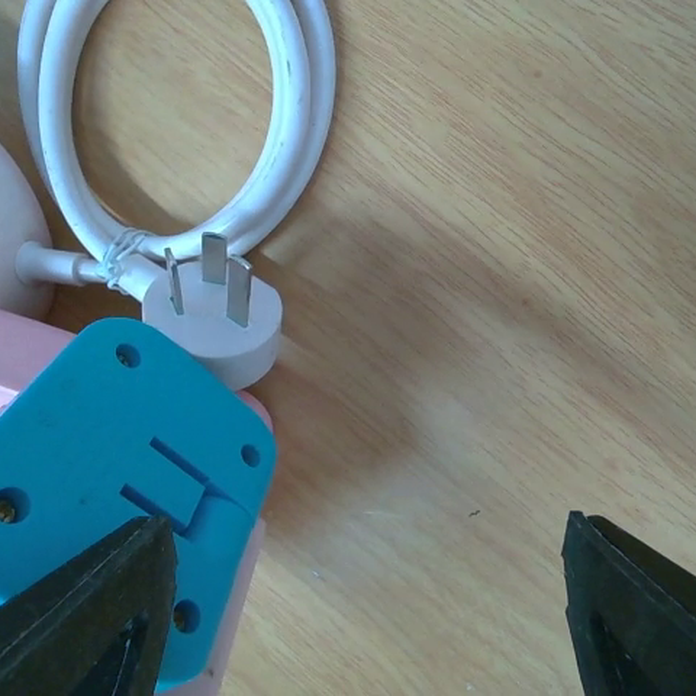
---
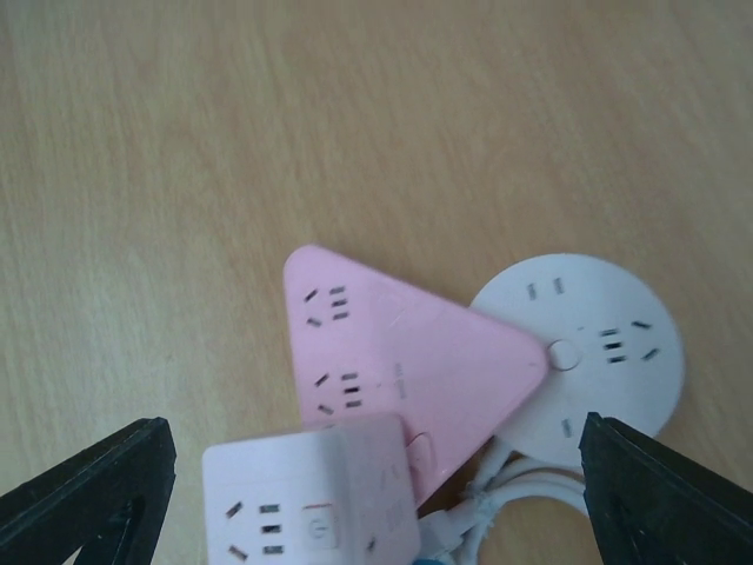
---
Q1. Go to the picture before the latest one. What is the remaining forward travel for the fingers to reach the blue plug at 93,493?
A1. Approx. 0.007 meters.

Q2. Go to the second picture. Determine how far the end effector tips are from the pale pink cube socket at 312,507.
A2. Estimated at 0.068 meters.

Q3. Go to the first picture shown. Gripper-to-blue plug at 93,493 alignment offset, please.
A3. Shift it 0.049 meters to the left and 0.004 meters up.

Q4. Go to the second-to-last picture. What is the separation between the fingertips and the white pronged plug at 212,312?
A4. Close to 0.072 meters.

